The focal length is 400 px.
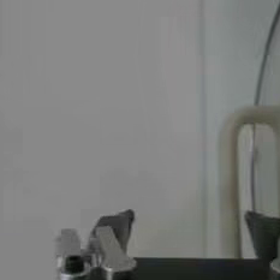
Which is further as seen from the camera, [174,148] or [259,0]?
[174,148]

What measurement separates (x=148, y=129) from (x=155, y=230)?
0.462 feet

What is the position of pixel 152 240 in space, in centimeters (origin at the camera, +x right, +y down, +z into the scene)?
(1.8, 14.0, 55.7)

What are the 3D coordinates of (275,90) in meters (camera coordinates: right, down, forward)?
(0.106, -0.038, 0.297)

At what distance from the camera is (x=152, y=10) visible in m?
0.562

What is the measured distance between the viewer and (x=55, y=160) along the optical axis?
0.549 meters

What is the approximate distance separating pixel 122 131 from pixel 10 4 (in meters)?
0.231

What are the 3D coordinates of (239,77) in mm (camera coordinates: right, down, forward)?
(101, -63, 389)

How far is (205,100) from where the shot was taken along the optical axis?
539 mm

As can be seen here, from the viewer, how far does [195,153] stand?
563mm

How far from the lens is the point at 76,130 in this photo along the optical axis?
55.2 cm

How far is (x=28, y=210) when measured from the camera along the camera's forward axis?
0.544 meters

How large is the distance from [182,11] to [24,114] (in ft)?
0.865

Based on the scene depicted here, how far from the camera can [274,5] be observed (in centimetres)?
29.3

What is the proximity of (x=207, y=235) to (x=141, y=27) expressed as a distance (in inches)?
12.22

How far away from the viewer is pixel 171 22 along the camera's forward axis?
563 mm

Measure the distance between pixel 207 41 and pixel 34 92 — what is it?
0.243m

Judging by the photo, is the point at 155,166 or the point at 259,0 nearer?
the point at 259,0

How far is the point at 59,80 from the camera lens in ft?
1.812

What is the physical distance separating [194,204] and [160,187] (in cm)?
5.4
